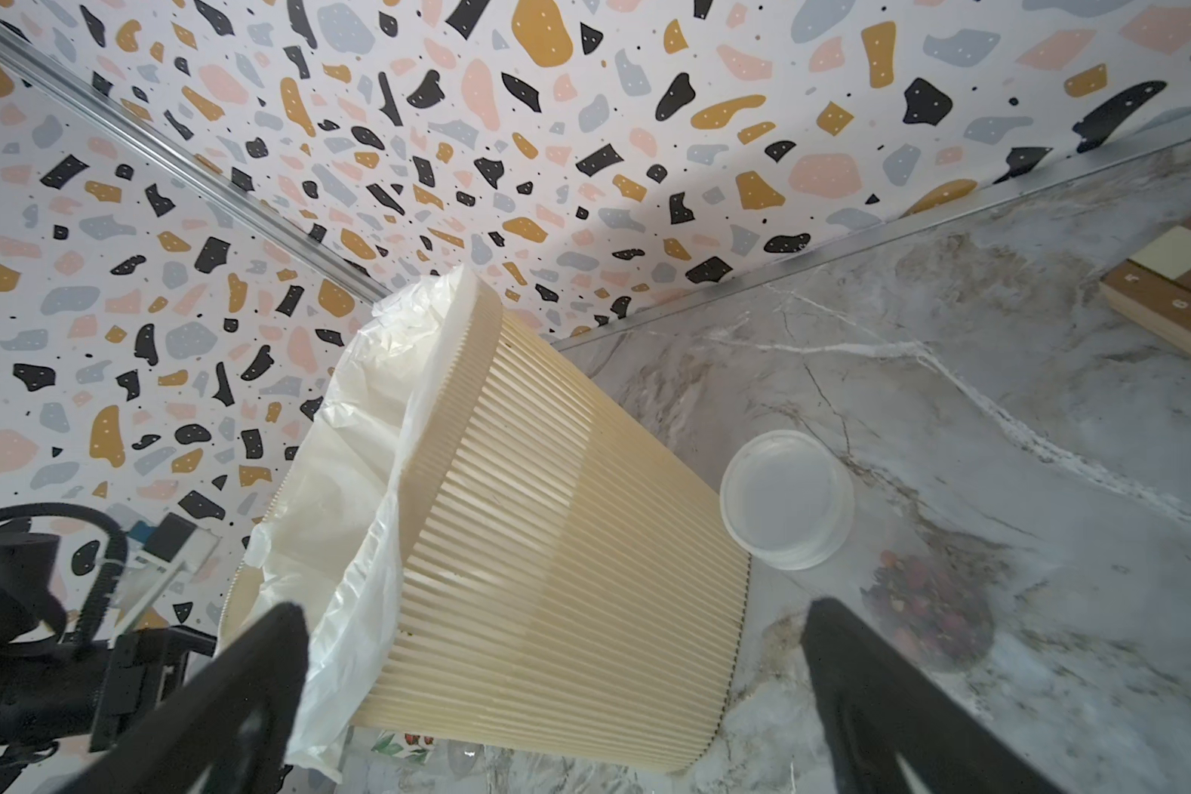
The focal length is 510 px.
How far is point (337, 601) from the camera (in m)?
0.20
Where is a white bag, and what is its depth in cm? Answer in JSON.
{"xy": [323, 553], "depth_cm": 40.1}
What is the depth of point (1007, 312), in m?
0.36
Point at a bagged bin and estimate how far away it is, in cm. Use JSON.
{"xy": [509, 562], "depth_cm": 26.1}
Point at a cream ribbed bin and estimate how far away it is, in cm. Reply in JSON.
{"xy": [575, 588], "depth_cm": 28.7}
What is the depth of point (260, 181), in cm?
77.5
